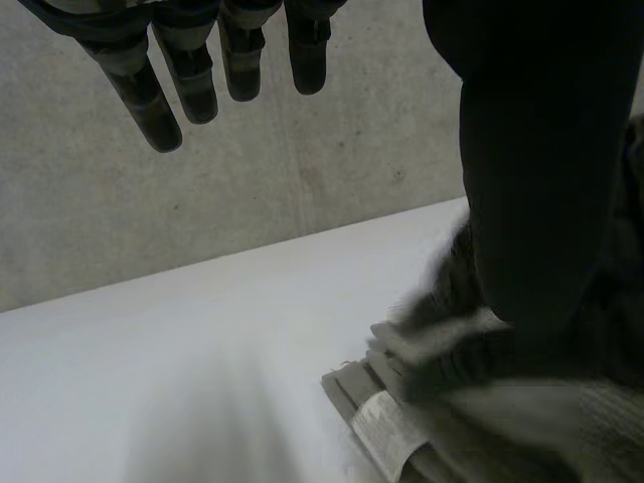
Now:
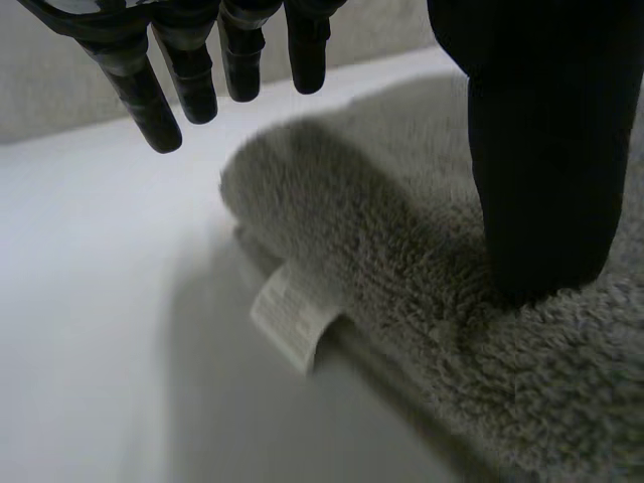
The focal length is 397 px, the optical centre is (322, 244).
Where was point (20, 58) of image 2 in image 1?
[62, 226]
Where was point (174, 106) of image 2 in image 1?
[198, 262]
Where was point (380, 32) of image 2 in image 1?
[378, 196]
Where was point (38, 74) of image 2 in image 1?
[75, 239]
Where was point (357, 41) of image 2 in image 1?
[359, 204]
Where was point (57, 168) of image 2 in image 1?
[96, 332]
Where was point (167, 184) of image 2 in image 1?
[221, 350]
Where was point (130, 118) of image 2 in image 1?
[156, 275]
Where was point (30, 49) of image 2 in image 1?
[73, 219]
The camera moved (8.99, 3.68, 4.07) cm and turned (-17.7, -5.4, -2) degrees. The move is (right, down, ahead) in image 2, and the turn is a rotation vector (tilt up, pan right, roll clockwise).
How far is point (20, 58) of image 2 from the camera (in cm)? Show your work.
In image 1: (62, 226)
Lens distortion: small
With the camera's turn undone = (62, 226) rotated by (17.7, 5.4, 2) degrees = (101, 93)
Shift in x = 101 − 20 = 81 px
Pixels from centre = 101 − 322 = -221 px
Depth = (focal length × move right − pixels from centre × move ahead) ÷ shift = (397 × 8.99 − (-221) × 4.07) ÷ 81 = (3569.03 − (-899.47)) ÷ 81 = 4468.5 ÷ 81 = 55.2 cm
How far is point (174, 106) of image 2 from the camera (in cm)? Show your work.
In image 1: (198, 262)
Lens distortion: small
With the camera's turn undone = (198, 262) rotated by (17.7, 5.4, 2) degrees = (236, 134)
Shift in x = 236 − 174 = 62 px
Pixels from centre = 236 − 322 = -86 px
Depth = (focal length × move right − pixels from centre × move ahead) ÷ shift = (397 × 8.99 − (-86) × 4.07) ÷ 62 = (3569.03 − (-350.02)) ÷ 62 = 3919.05 ÷ 62 = 63.2 cm
